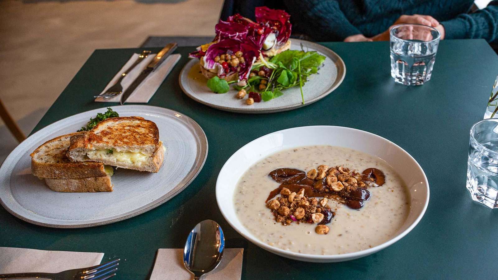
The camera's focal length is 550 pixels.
1. Say the depth of the knife at (x=149, y=69).
Options: 169 centimetres | 29 centimetres | 52 centimetres | 94 centimetres
94 centimetres
2. How far is the toasted cheese sandwich at (x=120, y=144) from the paper napkin at (x=179, y=271)?
Options: 19 centimetres | 82 centimetres | 170 centimetres | 40 centimetres
19 centimetres
3. I want to know how far the speckled ceramic plate at (x=276, y=105) is from the white bowl at (x=322, y=139).
Options: 14 centimetres | 46 centimetres | 26 centimetres | 84 centimetres
14 centimetres
4. The white bowl length?
Options: 24 centimetres | 50 centimetres
24 centimetres
5. The speckled ceramic plate at (x=276, y=105) — real length?
Options: 6 centimetres | 12 centimetres | 24 centimetres
24 centimetres
